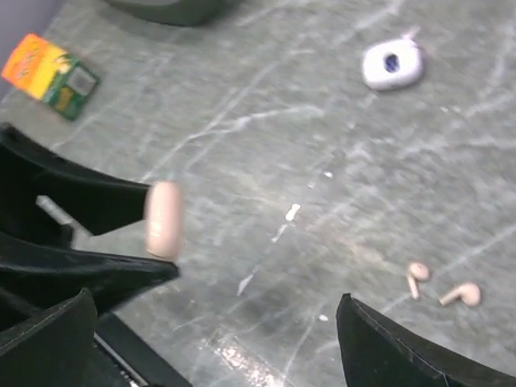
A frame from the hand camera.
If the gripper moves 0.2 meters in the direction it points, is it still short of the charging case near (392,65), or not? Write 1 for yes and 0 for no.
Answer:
1
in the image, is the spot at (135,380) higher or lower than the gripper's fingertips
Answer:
The spot at (135,380) is lower in the image.
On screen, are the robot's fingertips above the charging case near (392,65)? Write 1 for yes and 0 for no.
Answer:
0.
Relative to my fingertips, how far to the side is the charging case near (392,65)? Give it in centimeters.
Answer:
My estimate is 15.9 centimeters right.
